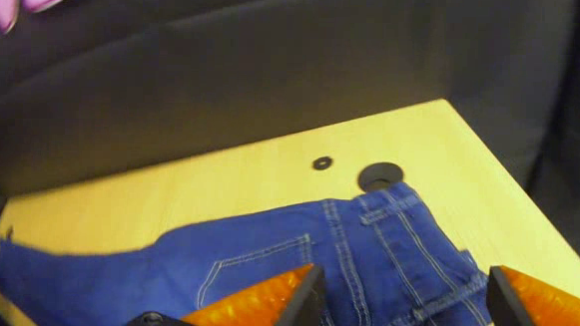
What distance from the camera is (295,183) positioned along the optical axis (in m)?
0.379

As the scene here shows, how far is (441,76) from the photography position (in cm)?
38.1

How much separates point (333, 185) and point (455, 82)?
0.240 m

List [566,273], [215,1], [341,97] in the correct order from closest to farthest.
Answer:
[566,273] → [215,1] → [341,97]

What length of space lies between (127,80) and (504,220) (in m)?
0.462

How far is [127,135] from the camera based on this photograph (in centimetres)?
42.9

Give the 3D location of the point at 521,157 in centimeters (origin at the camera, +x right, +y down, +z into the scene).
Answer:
(45.3, -0.5, 51.6)

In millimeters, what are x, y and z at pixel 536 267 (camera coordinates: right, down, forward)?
(200, 112, 203)

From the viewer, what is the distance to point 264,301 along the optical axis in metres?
0.119

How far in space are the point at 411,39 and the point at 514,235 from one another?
0.280 meters

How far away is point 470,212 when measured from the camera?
0.892 ft

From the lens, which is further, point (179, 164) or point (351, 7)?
point (179, 164)

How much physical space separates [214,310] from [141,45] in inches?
13.10

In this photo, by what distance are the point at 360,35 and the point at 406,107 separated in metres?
0.145

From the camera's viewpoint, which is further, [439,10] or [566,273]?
[439,10]

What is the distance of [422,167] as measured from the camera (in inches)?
13.16

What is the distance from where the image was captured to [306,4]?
0.300 m

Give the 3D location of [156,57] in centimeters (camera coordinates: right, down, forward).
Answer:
(-16.7, -13.0, 34.0)

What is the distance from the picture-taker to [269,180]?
39.7 centimetres

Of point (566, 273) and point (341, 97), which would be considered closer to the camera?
point (566, 273)

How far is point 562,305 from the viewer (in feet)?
0.240

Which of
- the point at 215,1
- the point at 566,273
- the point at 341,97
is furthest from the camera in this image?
the point at 341,97

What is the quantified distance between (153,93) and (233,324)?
0.356 meters
